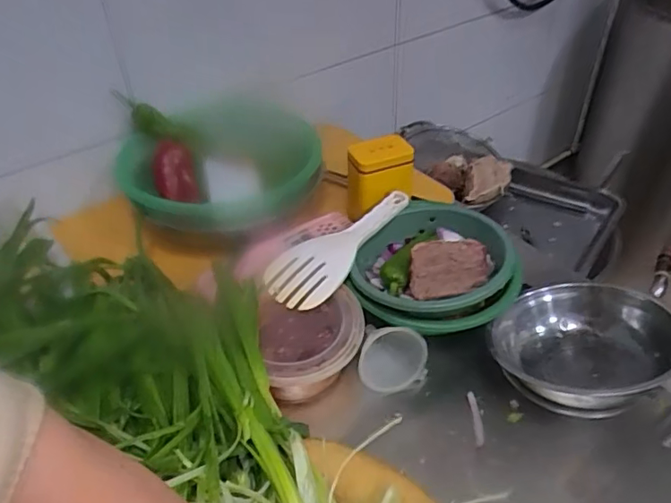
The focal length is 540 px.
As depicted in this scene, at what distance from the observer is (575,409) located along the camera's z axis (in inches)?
22.72

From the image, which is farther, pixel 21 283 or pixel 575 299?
pixel 575 299

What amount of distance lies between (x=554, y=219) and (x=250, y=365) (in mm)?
822

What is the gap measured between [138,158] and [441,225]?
0.448m

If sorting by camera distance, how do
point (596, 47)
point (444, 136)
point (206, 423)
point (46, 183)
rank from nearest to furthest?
1. point (206, 423)
2. point (46, 183)
3. point (444, 136)
4. point (596, 47)

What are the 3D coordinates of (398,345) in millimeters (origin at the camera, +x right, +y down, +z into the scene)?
(78, 117, 667)

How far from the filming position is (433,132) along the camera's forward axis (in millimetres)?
1230

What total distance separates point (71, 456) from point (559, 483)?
48.8 cm

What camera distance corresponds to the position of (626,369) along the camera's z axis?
0.610 m

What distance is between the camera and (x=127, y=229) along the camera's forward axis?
829 mm

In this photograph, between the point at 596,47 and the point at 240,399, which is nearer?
the point at 240,399

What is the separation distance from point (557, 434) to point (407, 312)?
0.723ft

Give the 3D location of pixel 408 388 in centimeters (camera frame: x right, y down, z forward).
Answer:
(9.0, 17.0, 66.5)

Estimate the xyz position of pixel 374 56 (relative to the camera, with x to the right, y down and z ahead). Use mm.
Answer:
(83, -419, 1158)

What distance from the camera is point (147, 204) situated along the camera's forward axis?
0.718 metres

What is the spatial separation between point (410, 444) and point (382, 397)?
81mm

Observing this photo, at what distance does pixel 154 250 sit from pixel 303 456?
438 mm

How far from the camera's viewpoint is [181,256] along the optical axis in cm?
78.9

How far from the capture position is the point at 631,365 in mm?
613

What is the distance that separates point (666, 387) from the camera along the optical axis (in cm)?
61.2

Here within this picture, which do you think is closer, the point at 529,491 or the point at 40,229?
the point at 529,491

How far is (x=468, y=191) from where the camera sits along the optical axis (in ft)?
3.523

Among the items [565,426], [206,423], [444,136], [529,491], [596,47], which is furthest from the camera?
[596,47]
